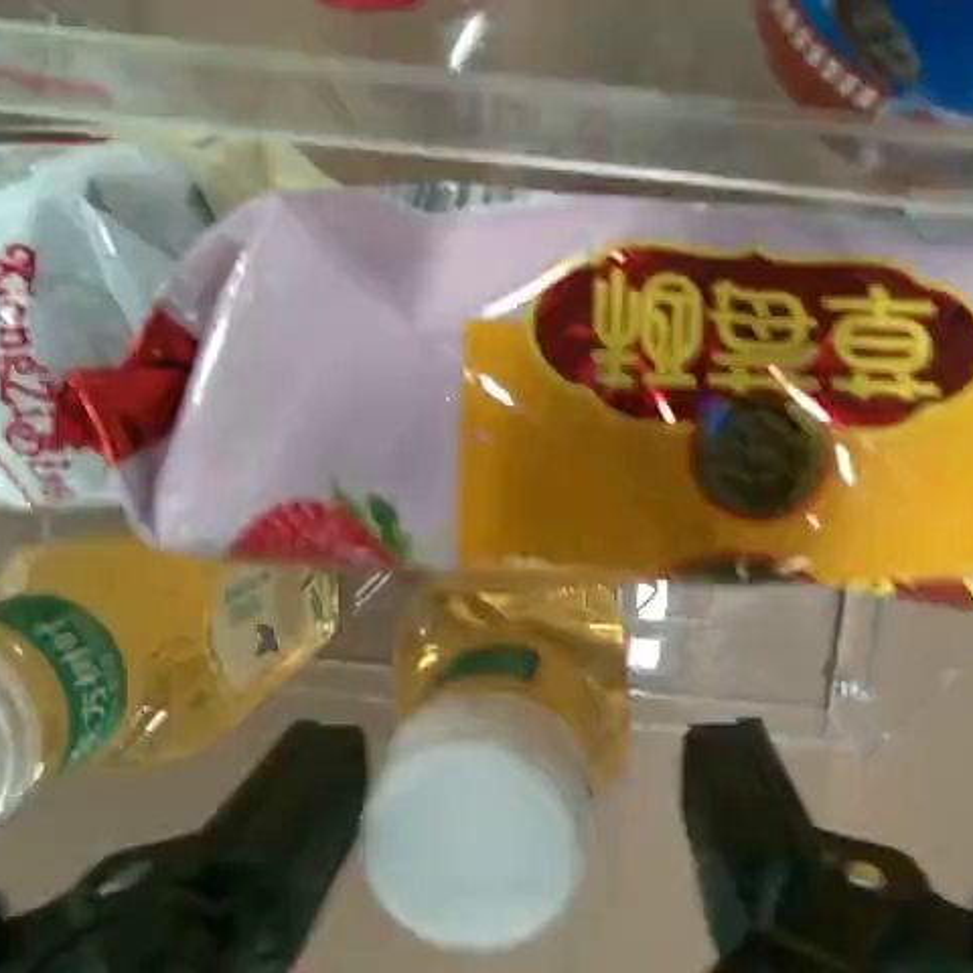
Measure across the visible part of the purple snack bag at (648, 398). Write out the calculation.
Real span ≈ 5.3 cm
Edges: (637, 574), (662, 202)
Span in pixels = √((662 − 637)² + (574 − 202)²) = 373 px
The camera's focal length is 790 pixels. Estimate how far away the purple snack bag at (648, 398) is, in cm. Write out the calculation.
Depth = focal length × real span ÷ span in pixels = 790 × 5.3 ÷ 373 = 11.2 cm
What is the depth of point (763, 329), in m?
0.107
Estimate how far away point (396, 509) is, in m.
0.105
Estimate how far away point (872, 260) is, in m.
0.110
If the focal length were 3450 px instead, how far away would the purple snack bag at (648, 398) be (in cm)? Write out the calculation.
Depth = focal length × real span ÷ span in pixels = 3450 × 5.3 ÷ 373 = 49.0 cm
